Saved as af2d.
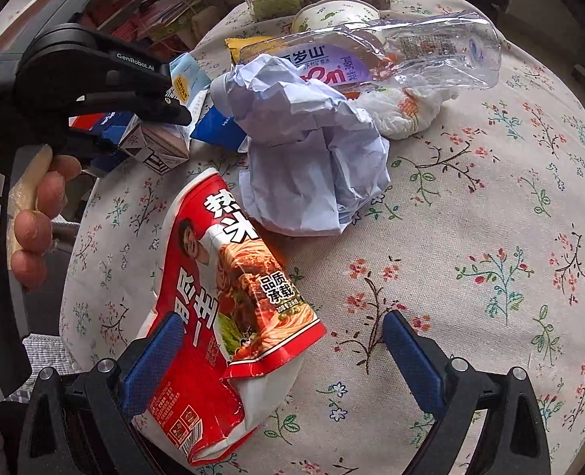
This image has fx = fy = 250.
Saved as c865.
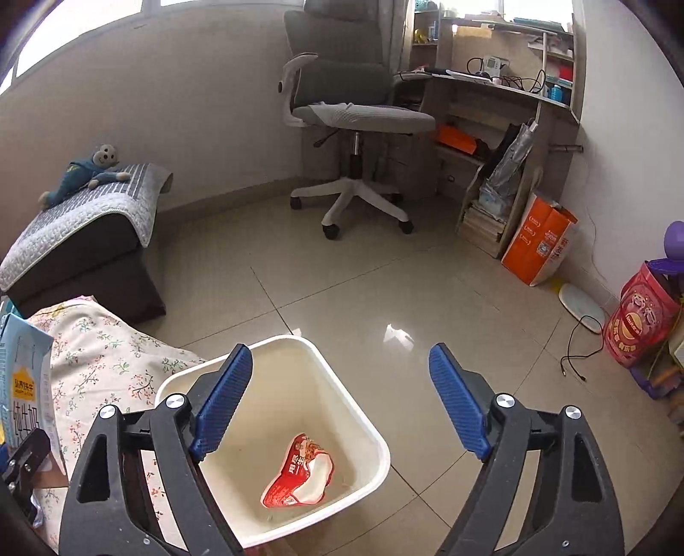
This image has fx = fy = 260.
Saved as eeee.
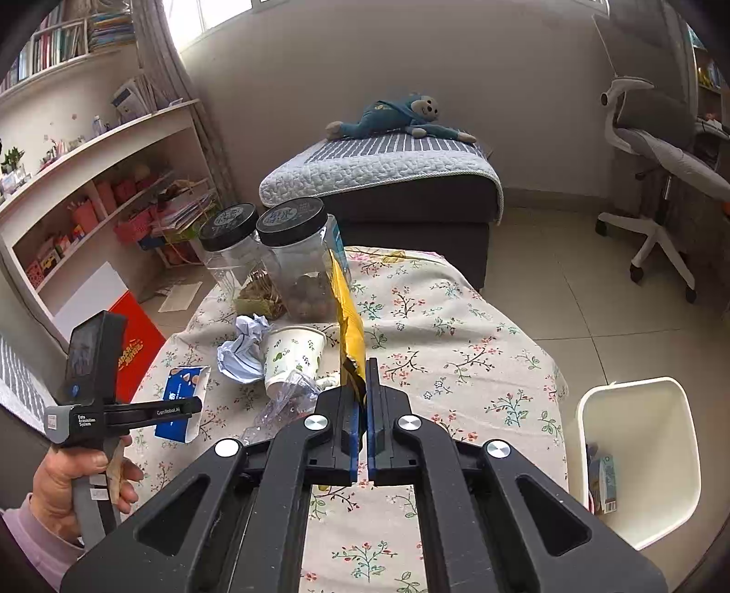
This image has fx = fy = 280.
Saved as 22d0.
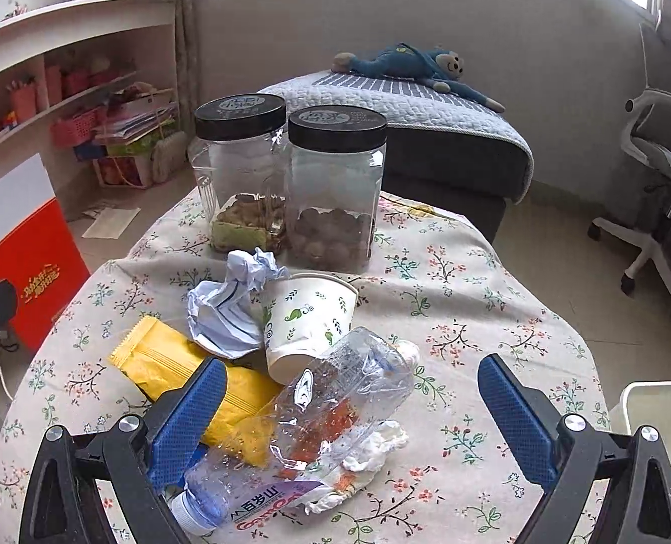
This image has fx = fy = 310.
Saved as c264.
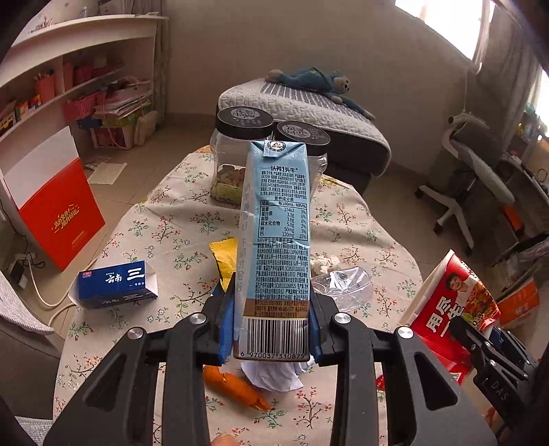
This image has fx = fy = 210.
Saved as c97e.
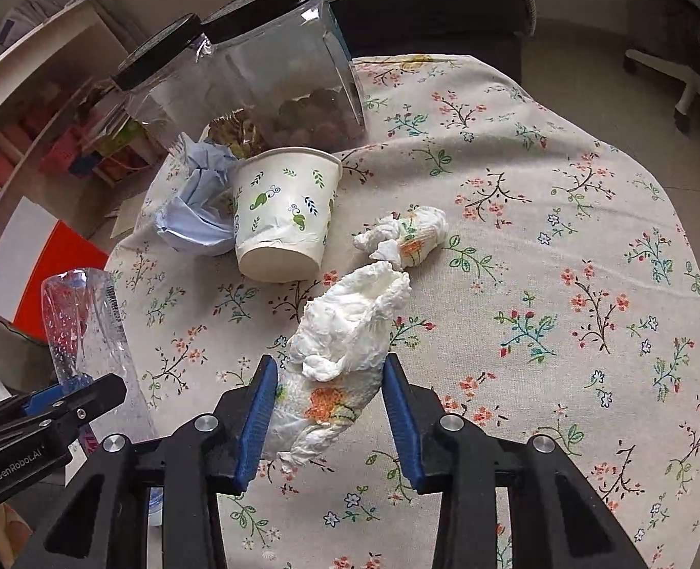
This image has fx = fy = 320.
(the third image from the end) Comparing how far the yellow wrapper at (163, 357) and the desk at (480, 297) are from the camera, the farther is the desk.
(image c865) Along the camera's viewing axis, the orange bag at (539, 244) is 77.7 cm out.
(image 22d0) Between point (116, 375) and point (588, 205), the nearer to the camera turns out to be point (116, 375).
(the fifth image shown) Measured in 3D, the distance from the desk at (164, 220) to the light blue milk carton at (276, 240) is 31.4 cm.
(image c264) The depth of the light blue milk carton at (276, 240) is 9.5 cm.
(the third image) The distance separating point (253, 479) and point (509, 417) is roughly 28.0 cm.
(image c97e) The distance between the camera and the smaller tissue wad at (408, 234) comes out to 17.9 cm.
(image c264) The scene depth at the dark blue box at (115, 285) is 19.6 cm.
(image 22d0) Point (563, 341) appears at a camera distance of 27.2 cm.
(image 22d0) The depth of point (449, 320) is 29.5 cm.
